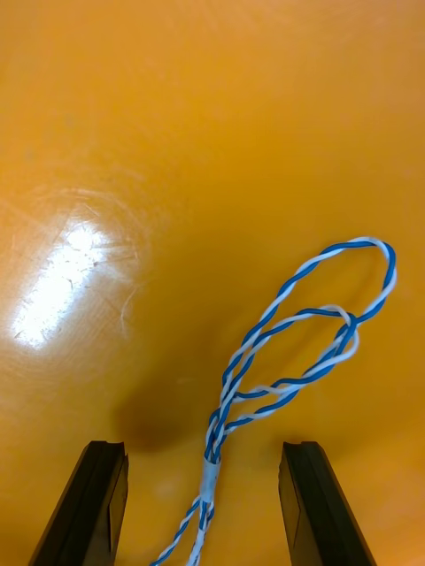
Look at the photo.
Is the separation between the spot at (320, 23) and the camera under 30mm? no
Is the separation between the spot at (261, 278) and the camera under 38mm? no
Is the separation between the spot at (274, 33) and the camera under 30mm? no
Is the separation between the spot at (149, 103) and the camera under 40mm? no
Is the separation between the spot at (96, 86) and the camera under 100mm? yes
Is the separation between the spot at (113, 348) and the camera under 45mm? no
